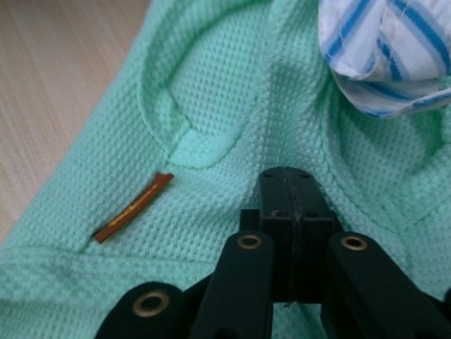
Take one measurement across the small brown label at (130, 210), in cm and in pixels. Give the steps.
True size ≈ 3.0 cm
Endpoints: (99, 241), (167, 174)
Size in pixels = √((167 − 99)² + (241 − 174)²) = 95 px
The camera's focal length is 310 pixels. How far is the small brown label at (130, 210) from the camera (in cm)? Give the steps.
Distance from the camera = focal length × true size / size in pixels = 310 × 3.0 / 95 = 9.8 cm
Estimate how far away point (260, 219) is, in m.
0.076
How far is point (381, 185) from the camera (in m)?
0.099
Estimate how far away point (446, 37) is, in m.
0.081
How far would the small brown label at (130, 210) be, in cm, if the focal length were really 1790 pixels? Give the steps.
Distance from the camera = focal length × true size / size in pixels = 1790 × 3.0 / 95 = 56.5 cm
